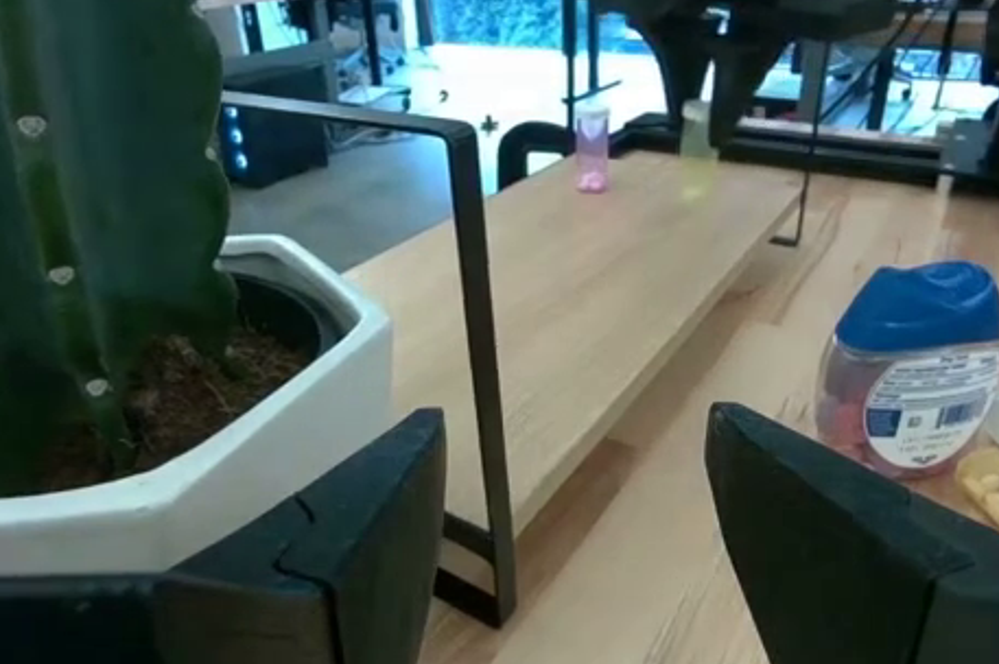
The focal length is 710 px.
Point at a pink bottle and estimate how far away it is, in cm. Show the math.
Pixel: (593, 112)
Edges: (592, 99), (592, 191)
Size in pixels = 191 - 99 = 92 px
True size ≈ 6.7 cm
Distance = focal length * true size / size in pixels = 710 * 6.7 / 92 = 51.7 cm
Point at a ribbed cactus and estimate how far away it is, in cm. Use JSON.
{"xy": [14, 64], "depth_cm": 11.2}
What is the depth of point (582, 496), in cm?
31.5
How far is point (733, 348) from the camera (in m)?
0.419
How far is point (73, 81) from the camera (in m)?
0.126
